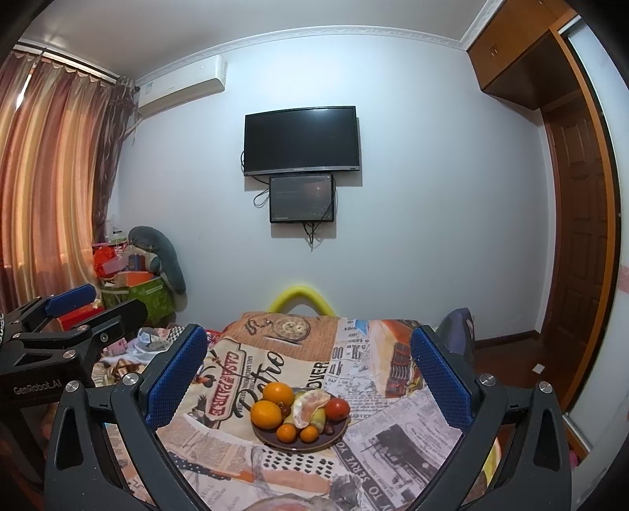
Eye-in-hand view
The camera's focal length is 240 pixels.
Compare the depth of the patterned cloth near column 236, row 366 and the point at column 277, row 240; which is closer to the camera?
The patterned cloth near column 236, row 366.
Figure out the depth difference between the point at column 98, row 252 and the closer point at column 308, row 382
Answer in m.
0.74 m.
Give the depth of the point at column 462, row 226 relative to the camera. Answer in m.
1.40 m.
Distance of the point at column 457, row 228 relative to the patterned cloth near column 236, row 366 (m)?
1.53 m.
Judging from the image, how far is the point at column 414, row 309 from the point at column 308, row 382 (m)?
1.20 m.
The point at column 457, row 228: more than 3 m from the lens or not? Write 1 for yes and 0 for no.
0
